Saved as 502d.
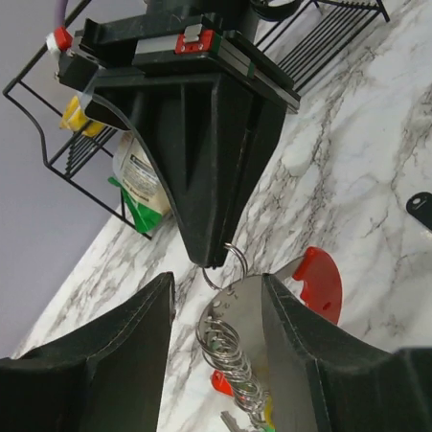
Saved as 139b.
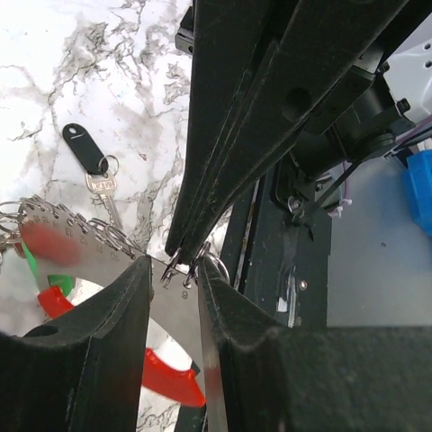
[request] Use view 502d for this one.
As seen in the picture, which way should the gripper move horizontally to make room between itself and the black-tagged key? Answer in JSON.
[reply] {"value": "left"}
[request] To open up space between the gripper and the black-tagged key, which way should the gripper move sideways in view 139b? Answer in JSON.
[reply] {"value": "right"}
